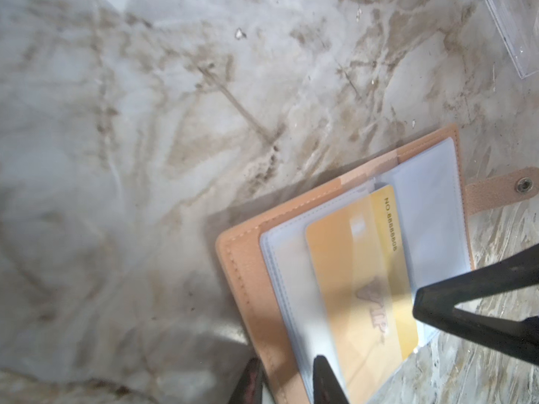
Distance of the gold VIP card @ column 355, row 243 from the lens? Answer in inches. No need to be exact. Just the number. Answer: 4
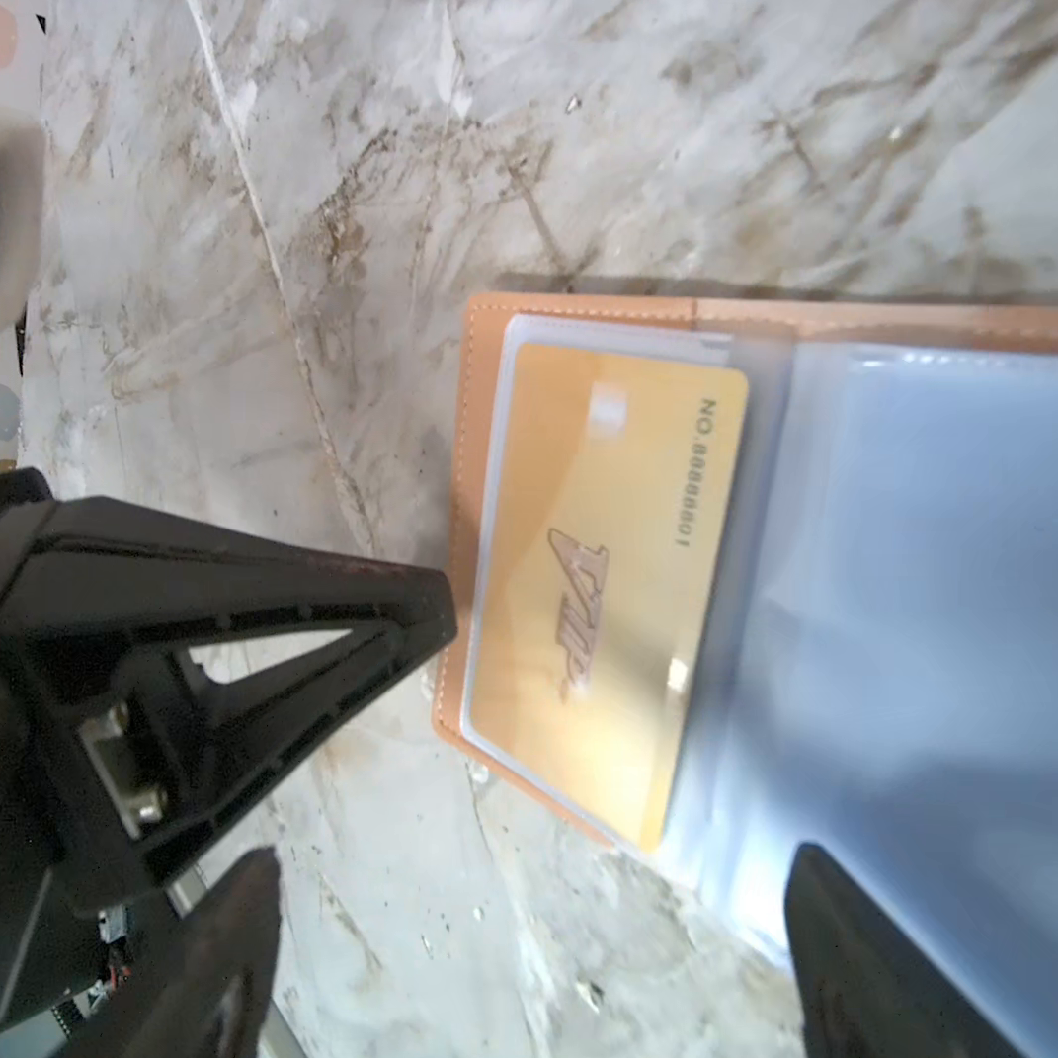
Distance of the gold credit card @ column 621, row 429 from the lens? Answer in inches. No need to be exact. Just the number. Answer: 5
